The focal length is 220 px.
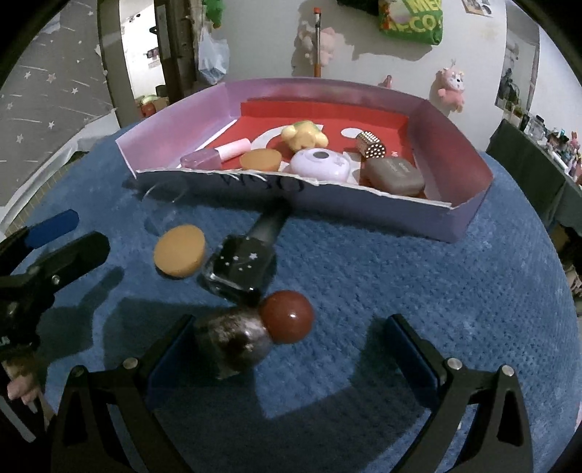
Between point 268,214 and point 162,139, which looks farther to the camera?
point 162,139

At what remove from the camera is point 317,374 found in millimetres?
97

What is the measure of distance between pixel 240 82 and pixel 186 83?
56.7 cm

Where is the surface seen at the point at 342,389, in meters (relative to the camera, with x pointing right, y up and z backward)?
(0.024, -0.067, -0.092)

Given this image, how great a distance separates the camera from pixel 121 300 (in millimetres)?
122

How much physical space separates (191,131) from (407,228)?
291 millimetres

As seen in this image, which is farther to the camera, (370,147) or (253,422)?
(370,147)

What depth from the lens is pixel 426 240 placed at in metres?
0.15

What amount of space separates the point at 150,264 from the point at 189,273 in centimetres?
4.4

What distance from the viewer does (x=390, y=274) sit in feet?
0.43

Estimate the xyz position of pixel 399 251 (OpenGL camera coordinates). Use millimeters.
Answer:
(74, 1, -142)

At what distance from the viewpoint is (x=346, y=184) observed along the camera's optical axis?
0.413ft

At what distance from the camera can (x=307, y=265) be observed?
13.8cm

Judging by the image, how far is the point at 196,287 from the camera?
129mm

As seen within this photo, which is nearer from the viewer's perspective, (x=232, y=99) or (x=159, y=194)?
(x=159, y=194)

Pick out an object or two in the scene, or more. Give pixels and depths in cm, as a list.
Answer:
- red ball cap (288,317): 9.5 cm
- black bottle (243,264): 11.6 cm

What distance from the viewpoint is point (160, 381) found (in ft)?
0.20

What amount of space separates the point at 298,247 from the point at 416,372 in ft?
0.34
